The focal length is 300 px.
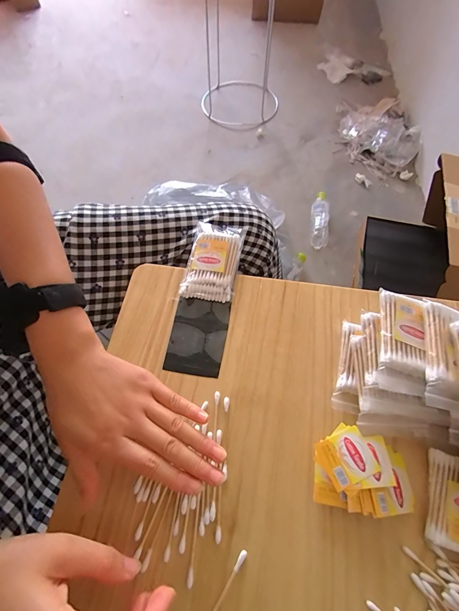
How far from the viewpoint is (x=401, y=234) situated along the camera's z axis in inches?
37.32

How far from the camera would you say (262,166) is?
4.012 ft

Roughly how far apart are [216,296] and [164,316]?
6.4cm

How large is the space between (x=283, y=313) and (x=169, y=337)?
132 mm

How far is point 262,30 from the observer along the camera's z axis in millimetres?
1717

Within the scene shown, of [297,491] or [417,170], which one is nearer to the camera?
[297,491]

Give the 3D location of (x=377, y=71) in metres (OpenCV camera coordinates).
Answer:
(0.703, -1.114, 1.424)

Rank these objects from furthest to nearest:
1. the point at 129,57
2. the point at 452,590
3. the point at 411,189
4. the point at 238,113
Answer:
the point at 129,57, the point at 238,113, the point at 411,189, the point at 452,590

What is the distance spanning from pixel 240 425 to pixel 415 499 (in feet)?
0.534

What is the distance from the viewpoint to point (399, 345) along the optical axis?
0.260m

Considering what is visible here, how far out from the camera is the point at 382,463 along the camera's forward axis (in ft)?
0.846

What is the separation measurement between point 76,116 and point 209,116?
2.016 feet

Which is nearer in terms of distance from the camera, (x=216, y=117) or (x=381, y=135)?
(x=381, y=135)

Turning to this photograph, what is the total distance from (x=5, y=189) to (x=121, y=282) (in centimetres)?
15.2

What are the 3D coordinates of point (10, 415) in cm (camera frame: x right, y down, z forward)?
(-23.0, 11.5, 31.5)

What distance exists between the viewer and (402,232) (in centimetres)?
95.1

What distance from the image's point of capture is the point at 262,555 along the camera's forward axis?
9.71 inches

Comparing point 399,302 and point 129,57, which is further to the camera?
point 129,57

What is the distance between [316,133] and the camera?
4.389ft

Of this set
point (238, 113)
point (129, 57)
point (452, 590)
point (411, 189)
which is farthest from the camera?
point (129, 57)

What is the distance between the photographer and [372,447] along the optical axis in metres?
0.263

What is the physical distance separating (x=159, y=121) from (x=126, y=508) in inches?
60.67

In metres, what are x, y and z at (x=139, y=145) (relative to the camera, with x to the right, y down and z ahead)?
(-0.398, -0.710, 1.324)
